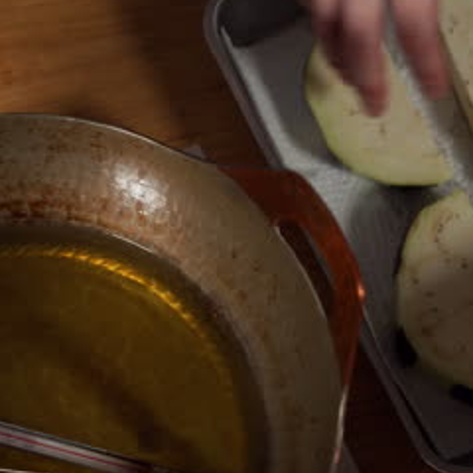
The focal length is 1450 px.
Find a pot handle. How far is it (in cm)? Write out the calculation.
Pixel: (326, 245)
Edges: (265, 168), (349, 381)
Span in pixels = sqrt((349 - 265)^2 + (381 - 168)^2) = 229 px
Real span: about 9.6 cm
Depth = focal length * real span / span in pixels = 1450 * 9.6 / 229 = 60.8 cm
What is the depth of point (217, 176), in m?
0.620
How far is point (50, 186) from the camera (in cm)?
64.3
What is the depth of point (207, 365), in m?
0.632
